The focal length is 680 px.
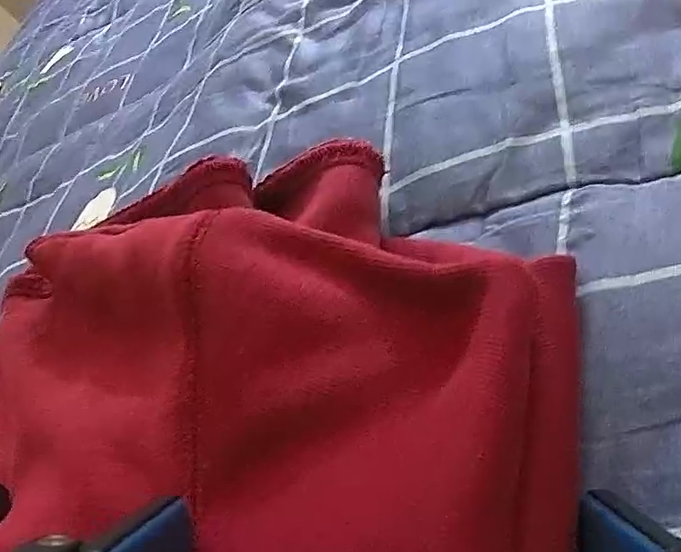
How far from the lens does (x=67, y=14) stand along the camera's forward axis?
0.800m

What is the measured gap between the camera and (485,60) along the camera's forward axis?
0.250 m

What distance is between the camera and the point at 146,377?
0.187m

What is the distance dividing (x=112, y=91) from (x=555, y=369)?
1.539 ft

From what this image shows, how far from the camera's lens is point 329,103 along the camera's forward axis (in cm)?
29.4

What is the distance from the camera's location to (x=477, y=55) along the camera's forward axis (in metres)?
0.254

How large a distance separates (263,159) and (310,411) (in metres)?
0.170

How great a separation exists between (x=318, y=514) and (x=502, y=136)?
0.145 m

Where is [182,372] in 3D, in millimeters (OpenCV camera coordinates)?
(-43, 25, 177)

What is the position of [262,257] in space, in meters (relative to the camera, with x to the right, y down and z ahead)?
(-0.021, -0.005, 0.183)

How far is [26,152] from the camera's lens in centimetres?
54.9

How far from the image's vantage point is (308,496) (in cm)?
14.3

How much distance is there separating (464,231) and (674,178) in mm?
69

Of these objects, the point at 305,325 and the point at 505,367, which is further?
the point at 305,325

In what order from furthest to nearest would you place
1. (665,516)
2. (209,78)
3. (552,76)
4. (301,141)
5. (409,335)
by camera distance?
1. (209,78)
2. (301,141)
3. (552,76)
4. (409,335)
5. (665,516)

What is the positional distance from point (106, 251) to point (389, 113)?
4.81 inches

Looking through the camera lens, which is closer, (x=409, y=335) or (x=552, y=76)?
(x=409, y=335)

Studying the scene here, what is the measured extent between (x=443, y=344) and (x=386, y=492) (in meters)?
0.037

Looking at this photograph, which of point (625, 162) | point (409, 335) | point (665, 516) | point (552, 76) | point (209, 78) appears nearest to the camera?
point (665, 516)

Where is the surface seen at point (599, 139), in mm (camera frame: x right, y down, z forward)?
(82, -45, 203)

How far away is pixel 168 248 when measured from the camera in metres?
0.195

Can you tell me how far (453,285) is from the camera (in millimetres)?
156

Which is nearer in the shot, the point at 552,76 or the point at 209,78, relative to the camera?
the point at 552,76
